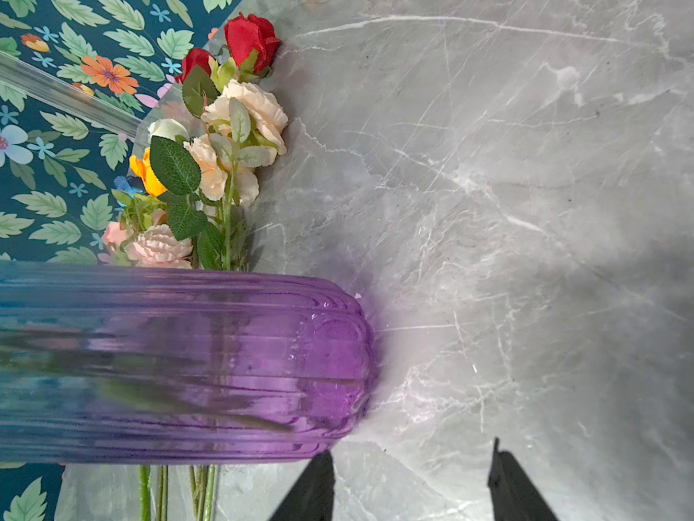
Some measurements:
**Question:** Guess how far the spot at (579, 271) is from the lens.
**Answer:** In camera coordinates, the spot at (579, 271) has a depth of 14.6 cm.

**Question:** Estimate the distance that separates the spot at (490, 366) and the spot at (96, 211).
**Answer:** The distance separating the spot at (490, 366) and the spot at (96, 211) is roughly 90.4 cm.

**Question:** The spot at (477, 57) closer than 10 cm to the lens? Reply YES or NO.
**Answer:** NO.

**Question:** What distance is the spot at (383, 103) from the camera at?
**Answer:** The spot at (383, 103) lies at roughly 27.7 cm from the camera.

